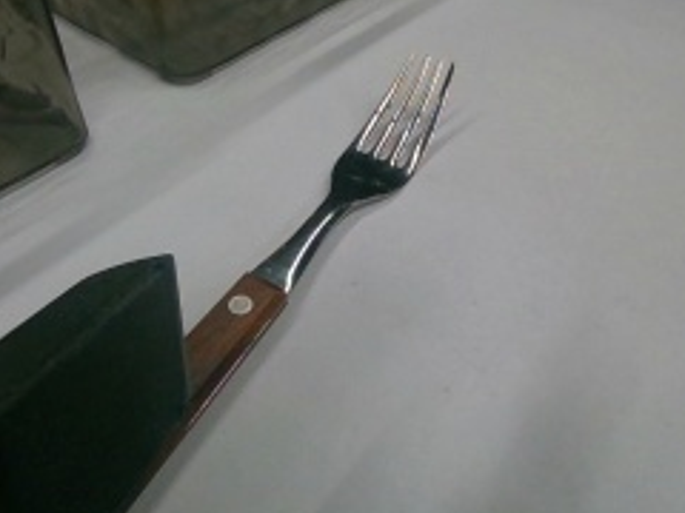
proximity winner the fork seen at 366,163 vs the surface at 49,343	surface at 49,343
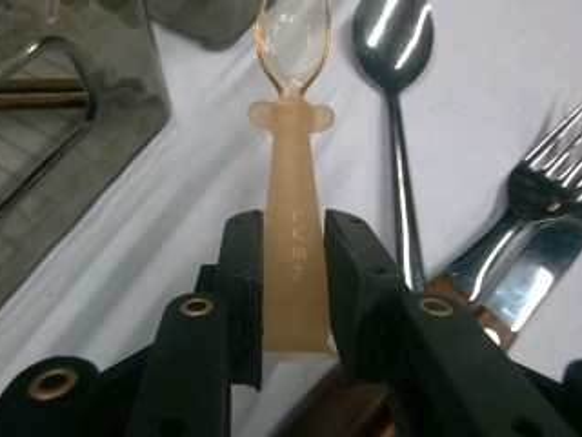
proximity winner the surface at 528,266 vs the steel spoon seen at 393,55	surface at 528,266
